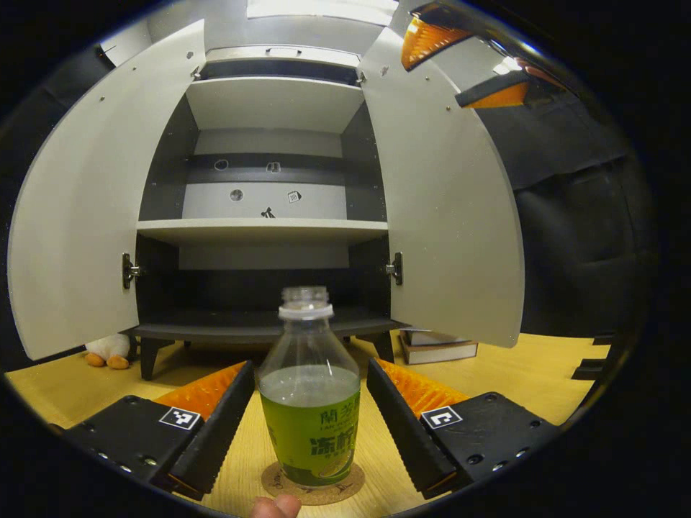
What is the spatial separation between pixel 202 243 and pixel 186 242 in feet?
0.144

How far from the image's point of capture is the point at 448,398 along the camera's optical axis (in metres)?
0.088

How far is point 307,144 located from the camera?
0.629m

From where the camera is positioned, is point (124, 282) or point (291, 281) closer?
point (124, 282)

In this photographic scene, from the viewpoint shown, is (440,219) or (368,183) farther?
(368,183)

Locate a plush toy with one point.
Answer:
[105, 351]

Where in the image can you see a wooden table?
[521,374]

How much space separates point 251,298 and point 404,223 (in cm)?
42.4

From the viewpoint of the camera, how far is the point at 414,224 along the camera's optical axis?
343mm

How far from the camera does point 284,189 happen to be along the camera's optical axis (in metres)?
0.602

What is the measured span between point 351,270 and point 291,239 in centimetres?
19.9

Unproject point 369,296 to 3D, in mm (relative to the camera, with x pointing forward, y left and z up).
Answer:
(493, -54, -91)

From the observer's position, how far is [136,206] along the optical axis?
239 millimetres

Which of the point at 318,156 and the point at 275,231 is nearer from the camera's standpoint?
the point at 275,231

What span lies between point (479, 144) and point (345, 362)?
0.280 meters

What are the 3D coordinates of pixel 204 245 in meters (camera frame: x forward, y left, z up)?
(0.480, 0.339, 0.038)

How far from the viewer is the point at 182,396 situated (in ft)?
0.244

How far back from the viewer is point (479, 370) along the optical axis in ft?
1.141

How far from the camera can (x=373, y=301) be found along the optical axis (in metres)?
0.477
